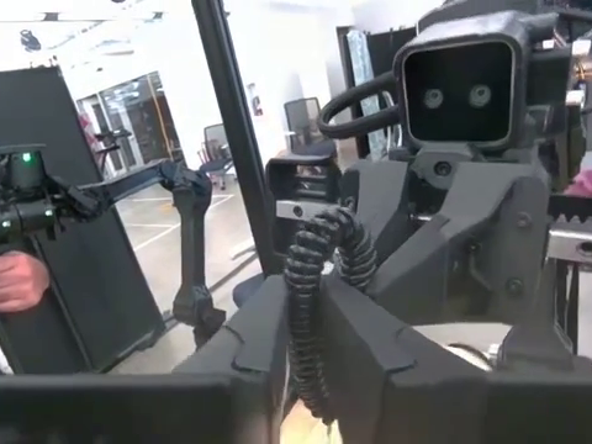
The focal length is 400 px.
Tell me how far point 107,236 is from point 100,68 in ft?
11.780

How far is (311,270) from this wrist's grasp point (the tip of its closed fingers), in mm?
15

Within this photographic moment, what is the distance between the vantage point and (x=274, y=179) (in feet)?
0.714

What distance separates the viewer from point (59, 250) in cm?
210.2

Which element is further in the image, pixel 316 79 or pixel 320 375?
pixel 316 79

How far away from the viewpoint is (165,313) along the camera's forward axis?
2.950 metres

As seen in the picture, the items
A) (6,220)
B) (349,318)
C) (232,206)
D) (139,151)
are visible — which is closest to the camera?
(349,318)

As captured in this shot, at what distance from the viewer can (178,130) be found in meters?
5.379

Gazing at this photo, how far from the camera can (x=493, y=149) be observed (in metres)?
0.175

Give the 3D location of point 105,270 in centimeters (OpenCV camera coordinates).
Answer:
(-114.4, 29.3, 230.9)

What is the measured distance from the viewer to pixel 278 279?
10.0 centimetres

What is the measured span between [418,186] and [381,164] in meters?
0.019

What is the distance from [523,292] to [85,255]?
2.445 meters

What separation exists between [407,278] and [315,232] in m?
0.032

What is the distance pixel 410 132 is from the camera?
0.190m

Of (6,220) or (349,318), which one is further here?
(6,220)

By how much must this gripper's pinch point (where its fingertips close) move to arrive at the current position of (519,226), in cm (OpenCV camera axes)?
(7.5, -1.8, 3.4)

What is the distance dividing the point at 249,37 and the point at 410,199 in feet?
18.153

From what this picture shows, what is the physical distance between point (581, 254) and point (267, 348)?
0.141m

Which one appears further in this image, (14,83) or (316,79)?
(316,79)

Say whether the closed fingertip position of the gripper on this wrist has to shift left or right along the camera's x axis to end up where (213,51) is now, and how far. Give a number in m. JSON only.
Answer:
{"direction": "left", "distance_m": 0.115}

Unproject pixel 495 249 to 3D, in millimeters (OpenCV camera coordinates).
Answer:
(71, 10, 148)

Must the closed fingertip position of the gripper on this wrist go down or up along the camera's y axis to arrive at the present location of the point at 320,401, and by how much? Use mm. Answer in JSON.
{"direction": "down", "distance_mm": 28}

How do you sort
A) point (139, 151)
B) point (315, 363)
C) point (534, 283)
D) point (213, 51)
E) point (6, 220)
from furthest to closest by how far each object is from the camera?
point (139, 151)
point (213, 51)
point (6, 220)
point (534, 283)
point (315, 363)

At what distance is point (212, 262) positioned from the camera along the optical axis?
3495 mm

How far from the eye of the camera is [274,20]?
16.856 feet

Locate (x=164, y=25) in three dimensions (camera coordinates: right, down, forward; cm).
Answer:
(-170.7, -255.2, 505.1)
